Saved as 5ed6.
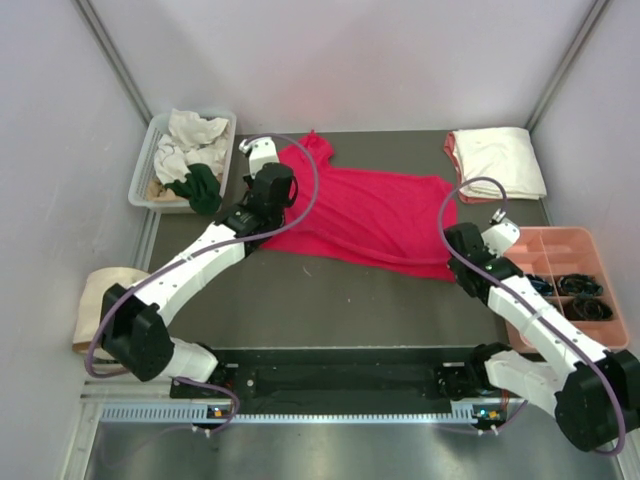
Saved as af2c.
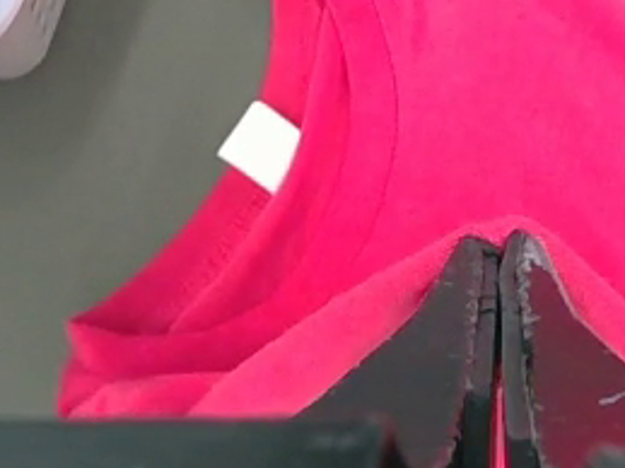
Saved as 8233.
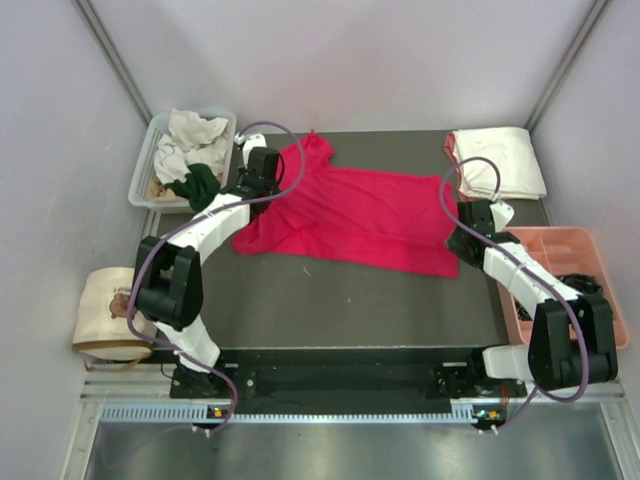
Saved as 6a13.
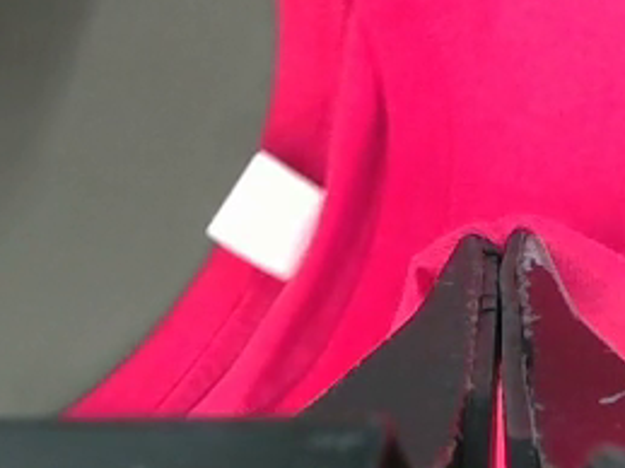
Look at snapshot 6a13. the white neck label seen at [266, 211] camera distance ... 26.3 centimetres
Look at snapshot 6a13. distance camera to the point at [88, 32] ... 28.6 centimetres
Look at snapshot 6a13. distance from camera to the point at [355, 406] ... 8.5 centimetres
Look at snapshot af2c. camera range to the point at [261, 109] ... 36.8 centimetres
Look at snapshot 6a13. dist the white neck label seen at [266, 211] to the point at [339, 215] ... 2.0 centimetres
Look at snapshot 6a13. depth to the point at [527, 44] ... 26.5 centimetres
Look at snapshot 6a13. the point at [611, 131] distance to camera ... 26.2 centimetres
